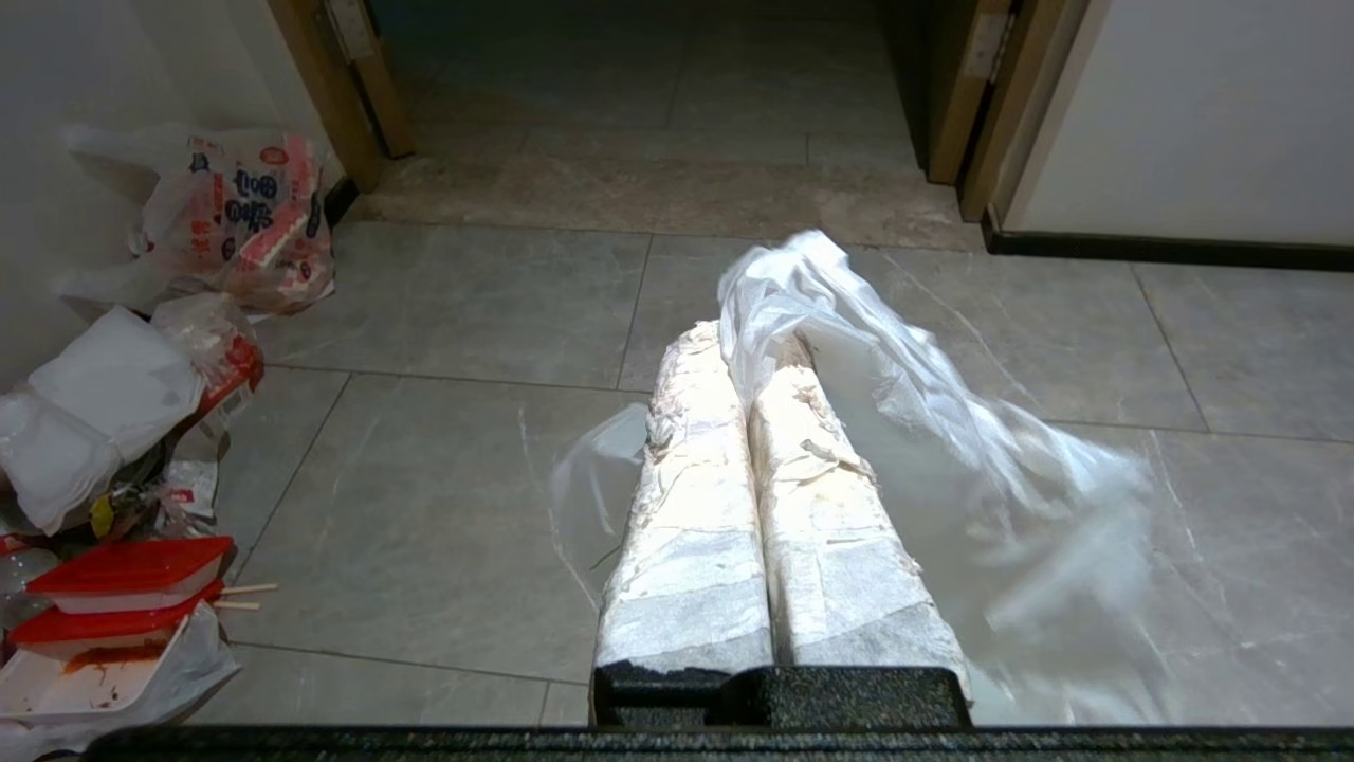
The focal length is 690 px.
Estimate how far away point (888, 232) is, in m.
1.20
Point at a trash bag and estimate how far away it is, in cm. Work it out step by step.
Position in the image: (233, 231)
Edge pixels: (195, 284), (204, 131)
Size in the image = √((204 − 195)² + (284 − 131)²) = 153 px
Physical size ≈ 22.9 cm
Depth = focal length × physical size / size in the image = 690 × 22.9 / 153 = 103.3 cm
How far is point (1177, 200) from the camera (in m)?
1.05
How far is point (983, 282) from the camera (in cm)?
110.9
